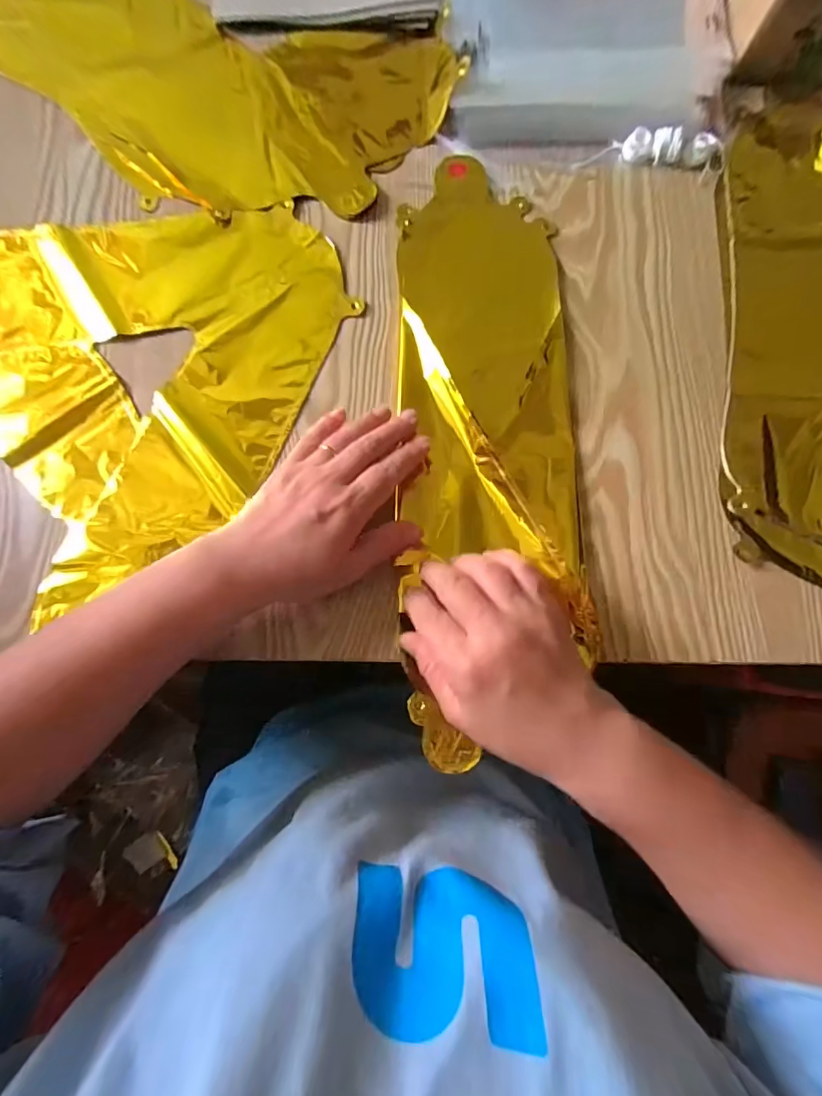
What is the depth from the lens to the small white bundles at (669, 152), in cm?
38.6
